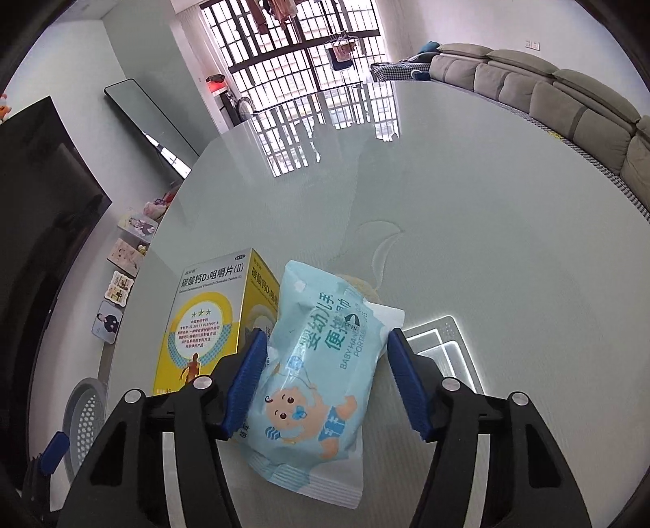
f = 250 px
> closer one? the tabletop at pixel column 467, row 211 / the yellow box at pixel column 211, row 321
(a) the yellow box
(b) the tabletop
a
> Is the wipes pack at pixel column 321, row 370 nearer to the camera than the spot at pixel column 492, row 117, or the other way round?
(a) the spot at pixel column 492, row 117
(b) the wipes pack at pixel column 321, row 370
b
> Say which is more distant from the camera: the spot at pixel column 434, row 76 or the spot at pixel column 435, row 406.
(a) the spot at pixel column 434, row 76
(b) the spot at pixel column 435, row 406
a
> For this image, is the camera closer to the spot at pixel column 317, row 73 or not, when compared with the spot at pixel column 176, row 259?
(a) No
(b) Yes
a
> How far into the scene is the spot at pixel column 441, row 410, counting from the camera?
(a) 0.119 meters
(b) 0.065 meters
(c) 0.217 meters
b
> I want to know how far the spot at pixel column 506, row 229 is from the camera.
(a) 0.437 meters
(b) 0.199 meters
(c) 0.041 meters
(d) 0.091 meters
b
